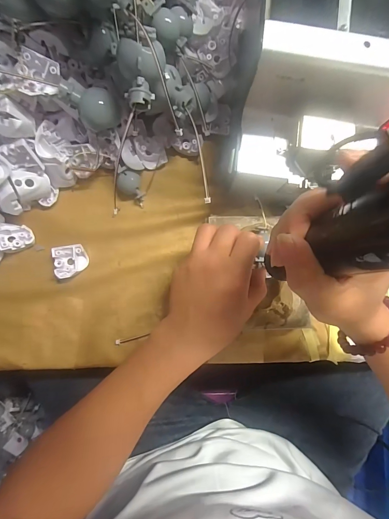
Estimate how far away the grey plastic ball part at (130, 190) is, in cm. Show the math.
Edges: (124, 169), (142, 207)
Actual size ≈ 4.4 cm
Size in the image = √((142 − 124)² + (207 − 169)²) = 42 px
Focal length ≈ 300 px
Distance from the camera = focal length × actual size ÷ size in the image = 300 × 4.4 ÷ 42 = 31.4 cm
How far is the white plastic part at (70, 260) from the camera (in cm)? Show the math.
Edges: (53, 264), (89, 258)
Actual size ≈ 3.7 cm
Size in the image = √((89 − 53)² + (264 − 258)²) = 36 px
Distance from the camera = focal length × actual size ÷ size in the image = 300 × 3.7 ÷ 36 = 30.8 cm
